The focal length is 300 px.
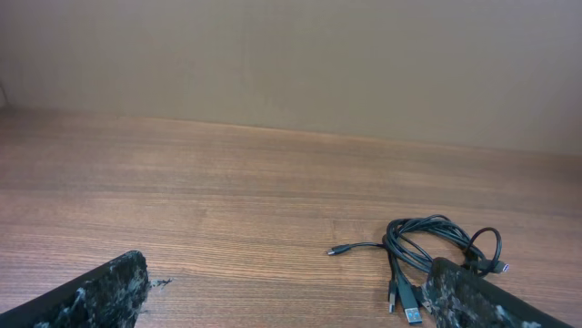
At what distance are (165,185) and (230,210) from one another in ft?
0.351

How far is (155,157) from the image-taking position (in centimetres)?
47.1

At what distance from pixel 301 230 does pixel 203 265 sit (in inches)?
4.77

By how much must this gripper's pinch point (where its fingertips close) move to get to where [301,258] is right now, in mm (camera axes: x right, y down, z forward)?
(12, 69, 229)

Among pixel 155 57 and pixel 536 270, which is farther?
pixel 155 57

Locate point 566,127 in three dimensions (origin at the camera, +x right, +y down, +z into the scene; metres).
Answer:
(0.592, -0.081, 0.627)

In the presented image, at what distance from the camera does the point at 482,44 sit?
0.541 metres

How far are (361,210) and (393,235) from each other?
65 millimetres

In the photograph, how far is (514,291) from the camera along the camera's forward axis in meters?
0.317

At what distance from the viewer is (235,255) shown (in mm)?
318

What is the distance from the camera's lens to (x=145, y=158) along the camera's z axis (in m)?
0.463

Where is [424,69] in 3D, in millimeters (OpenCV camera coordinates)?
(255, -183, 564)

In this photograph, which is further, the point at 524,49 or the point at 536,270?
the point at 524,49

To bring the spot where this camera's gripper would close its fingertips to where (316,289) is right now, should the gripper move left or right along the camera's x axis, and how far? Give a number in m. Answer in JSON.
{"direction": "right", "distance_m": 0.025}

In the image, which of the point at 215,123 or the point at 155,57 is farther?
the point at 215,123

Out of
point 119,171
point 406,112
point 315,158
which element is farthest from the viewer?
point 406,112

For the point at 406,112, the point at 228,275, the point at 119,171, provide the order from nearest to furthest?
the point at 228,275, the point at 119,171, the point at 406,112

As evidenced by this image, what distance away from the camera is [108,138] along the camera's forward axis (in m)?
0.504

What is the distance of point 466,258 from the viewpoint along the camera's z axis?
0.344 metres

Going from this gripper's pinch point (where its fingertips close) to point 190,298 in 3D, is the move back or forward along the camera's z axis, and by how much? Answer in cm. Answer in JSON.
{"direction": "forward", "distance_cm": 17.3}

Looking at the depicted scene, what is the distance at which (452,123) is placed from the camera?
2.036ft

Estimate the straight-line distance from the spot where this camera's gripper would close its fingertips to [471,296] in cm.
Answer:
5.1

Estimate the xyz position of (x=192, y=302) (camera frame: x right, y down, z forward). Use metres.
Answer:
(-0.090, 0.124, 0.265)

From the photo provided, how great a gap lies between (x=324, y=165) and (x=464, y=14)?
365 mm

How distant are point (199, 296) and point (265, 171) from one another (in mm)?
231

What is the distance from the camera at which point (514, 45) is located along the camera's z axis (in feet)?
1.777

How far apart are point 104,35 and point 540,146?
0.920 meters
